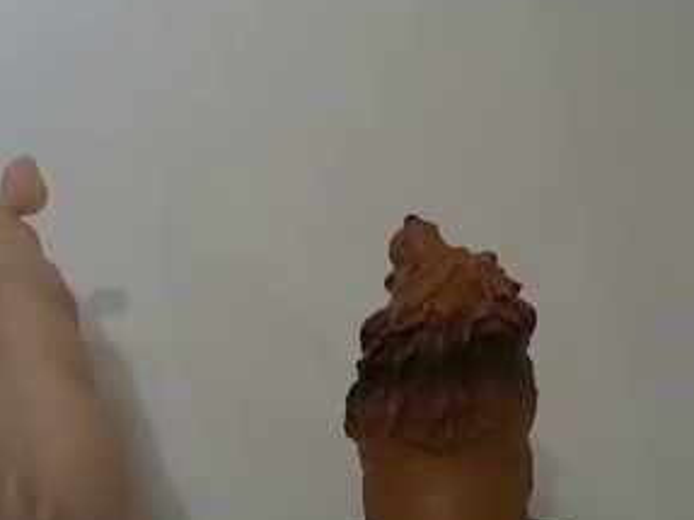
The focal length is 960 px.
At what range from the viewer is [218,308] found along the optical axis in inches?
9.69

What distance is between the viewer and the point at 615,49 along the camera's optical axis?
1.029ft

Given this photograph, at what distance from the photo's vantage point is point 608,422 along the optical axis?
0.731ft

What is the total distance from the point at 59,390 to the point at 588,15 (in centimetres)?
23.0

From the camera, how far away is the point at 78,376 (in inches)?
6.94

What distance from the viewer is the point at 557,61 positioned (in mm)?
310

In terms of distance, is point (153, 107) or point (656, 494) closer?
point (656, 494)

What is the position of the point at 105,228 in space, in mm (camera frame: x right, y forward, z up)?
(-65, 265, 8)

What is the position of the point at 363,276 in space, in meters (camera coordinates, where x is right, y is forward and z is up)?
(0.005, 0.252, -0.005)

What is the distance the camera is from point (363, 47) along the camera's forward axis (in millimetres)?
315

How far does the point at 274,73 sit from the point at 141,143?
49 mm

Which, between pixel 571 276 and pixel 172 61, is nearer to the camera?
pixel 571 276

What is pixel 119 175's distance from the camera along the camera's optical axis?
0.278m

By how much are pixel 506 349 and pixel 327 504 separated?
0.229 ft

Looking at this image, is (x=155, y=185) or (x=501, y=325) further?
(x=155, y=185)

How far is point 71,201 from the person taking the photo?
27.2cm

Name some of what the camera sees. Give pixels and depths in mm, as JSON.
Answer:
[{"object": "brown doll", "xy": [443, 431], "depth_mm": 159}, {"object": "pink doll", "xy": [25, 417], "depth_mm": 165}]

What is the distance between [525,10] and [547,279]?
118 mm
